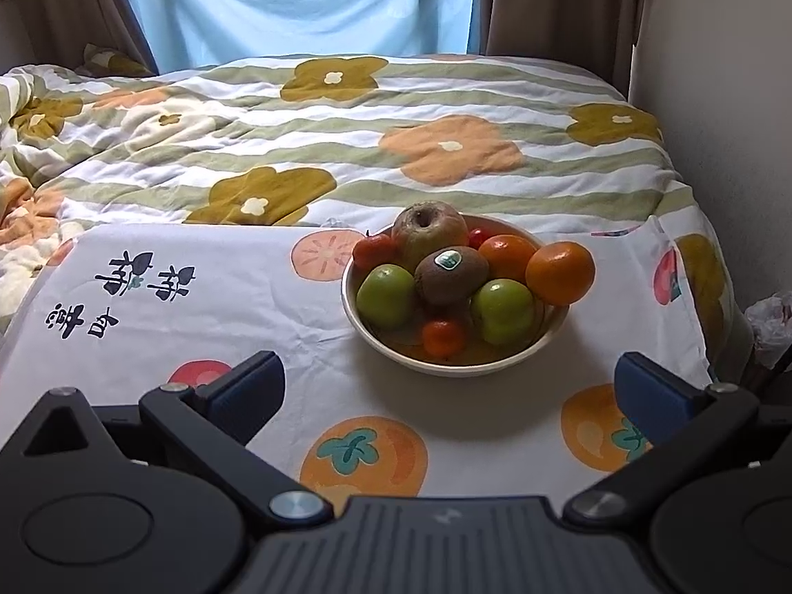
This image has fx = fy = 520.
Jaw opening for the kiwi in centimeters?
6.2
How far does the camera sit from the bowl in centimeters?
41.2
